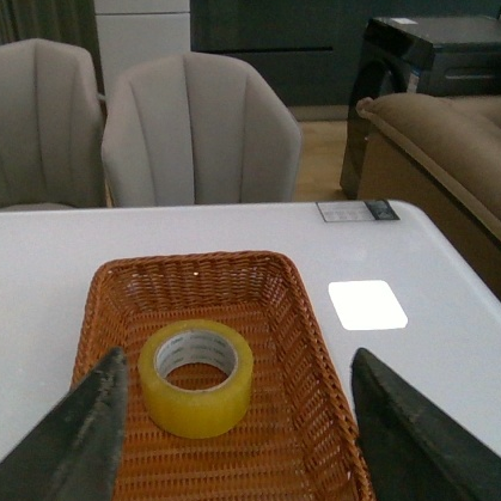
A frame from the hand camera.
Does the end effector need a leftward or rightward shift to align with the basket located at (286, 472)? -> Should be right.
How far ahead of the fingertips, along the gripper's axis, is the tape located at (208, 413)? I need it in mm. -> The tape located at (208, 413) is 222 mm ahead.
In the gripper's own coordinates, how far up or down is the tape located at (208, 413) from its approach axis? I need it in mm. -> It's 268 mm down.
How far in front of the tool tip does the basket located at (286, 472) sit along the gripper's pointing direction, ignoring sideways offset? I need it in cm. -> The basket located at (286, 472) is 19.1 cm ahead.
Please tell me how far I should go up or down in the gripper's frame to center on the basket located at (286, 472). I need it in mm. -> Move the gripper 310 mm down.
